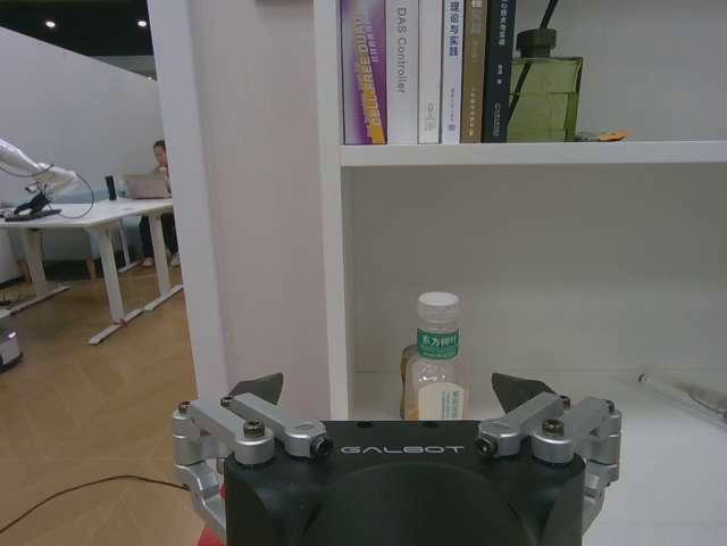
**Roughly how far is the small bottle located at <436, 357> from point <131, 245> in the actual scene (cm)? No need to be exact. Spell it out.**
Four hundred forty-six centimetres.

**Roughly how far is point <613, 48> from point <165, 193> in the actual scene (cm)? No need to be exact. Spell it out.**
Three hundred eighty-three centimetres.

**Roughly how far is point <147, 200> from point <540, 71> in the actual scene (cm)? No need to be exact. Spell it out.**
Three hundred seventy-six centimetres.

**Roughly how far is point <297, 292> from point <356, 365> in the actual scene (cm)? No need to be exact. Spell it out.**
Fifteen centimetres.

